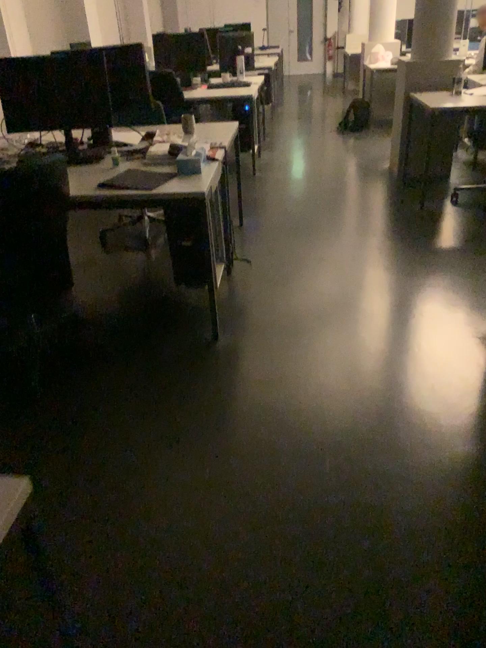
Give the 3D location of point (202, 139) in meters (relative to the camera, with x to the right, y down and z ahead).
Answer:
(-0.24, -1.06, 3.19)

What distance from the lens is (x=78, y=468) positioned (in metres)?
1.89

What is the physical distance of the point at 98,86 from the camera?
276 centimetres

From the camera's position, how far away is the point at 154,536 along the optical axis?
162 cm

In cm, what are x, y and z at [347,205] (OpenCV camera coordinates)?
(85, -91, 434)

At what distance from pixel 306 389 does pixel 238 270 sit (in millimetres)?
1274

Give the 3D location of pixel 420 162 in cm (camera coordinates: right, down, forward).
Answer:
(151, -131, 452)

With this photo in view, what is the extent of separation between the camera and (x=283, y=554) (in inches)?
60.9

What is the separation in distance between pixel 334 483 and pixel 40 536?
3.09 feet

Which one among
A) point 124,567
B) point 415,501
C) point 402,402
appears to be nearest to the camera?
point 124,567

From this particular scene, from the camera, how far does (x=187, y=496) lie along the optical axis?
1753 mm

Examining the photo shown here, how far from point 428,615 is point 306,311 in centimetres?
165

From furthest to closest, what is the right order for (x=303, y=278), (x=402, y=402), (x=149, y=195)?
(x=303, y=278) > (x=149, y=195) > (x=402, y=402)

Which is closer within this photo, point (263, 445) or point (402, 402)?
point (263, 445)

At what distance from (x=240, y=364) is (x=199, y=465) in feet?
2.09

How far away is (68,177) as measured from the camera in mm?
2607

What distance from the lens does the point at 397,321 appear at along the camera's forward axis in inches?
104

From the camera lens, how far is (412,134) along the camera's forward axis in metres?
4.56

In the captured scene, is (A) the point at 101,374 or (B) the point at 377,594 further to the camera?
(A) the point at 101,374

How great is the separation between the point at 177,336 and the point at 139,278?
79 cm

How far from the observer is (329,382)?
2.25 metres

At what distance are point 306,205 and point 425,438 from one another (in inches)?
111

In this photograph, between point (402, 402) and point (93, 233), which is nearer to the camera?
point (402, 402)
